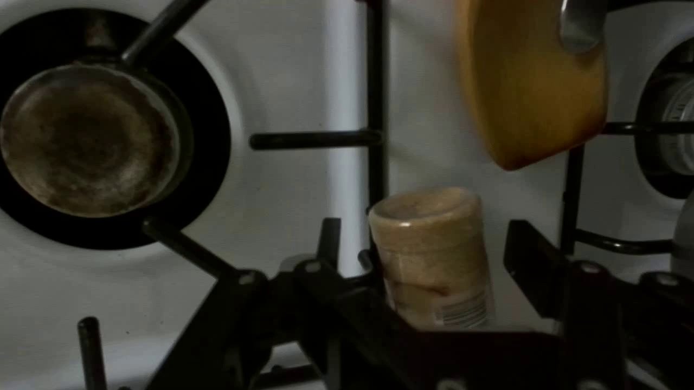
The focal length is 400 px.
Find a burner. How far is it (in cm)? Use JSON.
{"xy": [89, 140], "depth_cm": 15.5}
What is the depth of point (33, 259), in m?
0.17
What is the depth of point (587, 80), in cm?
17.9
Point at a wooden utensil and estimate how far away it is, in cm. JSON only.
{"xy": [534, 91], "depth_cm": 17.6}
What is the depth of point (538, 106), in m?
0.18
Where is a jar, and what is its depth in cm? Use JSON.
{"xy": [433, 266], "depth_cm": 14.4}
